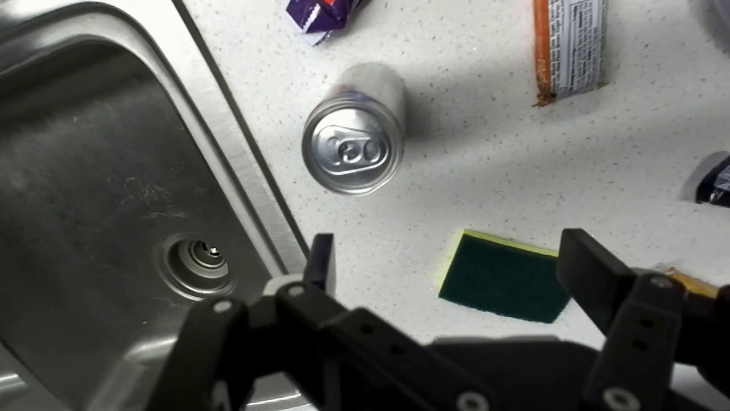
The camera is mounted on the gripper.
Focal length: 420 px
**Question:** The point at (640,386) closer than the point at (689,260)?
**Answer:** yes

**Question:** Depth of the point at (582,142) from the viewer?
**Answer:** ~31.3cm

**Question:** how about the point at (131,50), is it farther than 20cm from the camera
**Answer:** yes

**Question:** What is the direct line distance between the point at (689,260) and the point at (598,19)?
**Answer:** ~22.2cm

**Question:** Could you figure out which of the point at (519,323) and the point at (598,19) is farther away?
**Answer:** the point at (519,323)

